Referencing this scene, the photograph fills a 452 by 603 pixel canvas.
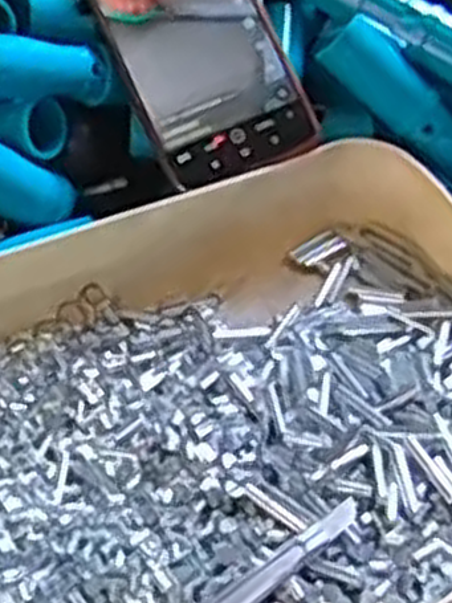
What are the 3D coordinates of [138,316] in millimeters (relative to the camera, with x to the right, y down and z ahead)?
(-41, 7, 500)

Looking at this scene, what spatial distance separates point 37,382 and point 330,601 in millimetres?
165

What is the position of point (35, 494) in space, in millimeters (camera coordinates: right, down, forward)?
(-75, 75, 421)

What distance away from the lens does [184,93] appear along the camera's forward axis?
49.7 cm

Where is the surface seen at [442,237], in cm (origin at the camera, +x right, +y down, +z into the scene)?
(10.1, -3.0, 49.1)

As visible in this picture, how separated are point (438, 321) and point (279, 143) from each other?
0.366ft

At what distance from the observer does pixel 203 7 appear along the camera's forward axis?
503 millimetres

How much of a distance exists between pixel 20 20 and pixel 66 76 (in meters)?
0.038

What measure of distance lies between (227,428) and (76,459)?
0.205ft

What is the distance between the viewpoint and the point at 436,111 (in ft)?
1.661

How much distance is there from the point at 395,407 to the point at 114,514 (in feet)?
0.395

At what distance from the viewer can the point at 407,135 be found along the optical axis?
0.516 metres

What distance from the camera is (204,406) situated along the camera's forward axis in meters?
0.451

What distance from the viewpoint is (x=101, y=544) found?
15.39 inches

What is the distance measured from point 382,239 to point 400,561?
18.7cm

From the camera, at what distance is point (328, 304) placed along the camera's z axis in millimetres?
505

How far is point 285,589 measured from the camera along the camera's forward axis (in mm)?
377

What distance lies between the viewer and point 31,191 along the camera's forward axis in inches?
19.03
